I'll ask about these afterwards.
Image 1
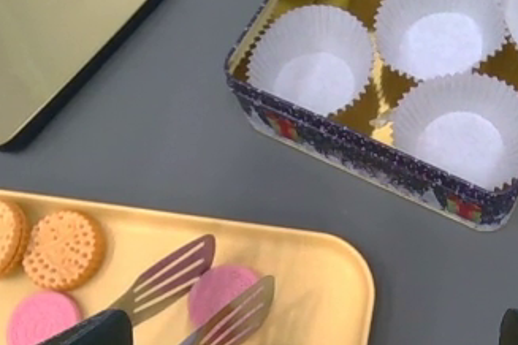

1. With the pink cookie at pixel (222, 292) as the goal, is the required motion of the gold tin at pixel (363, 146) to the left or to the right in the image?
left
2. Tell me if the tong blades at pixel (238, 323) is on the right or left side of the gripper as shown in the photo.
left
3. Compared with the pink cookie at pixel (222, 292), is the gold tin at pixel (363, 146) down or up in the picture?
up
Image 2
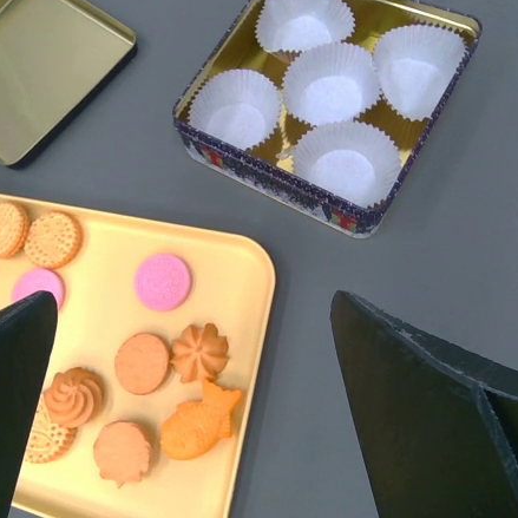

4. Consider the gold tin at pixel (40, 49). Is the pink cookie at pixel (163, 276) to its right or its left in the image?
right
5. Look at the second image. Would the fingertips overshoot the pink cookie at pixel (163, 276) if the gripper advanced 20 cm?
yes
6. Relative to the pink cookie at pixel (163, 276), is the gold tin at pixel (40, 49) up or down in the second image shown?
up
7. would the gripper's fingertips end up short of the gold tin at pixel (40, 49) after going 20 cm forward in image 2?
yes
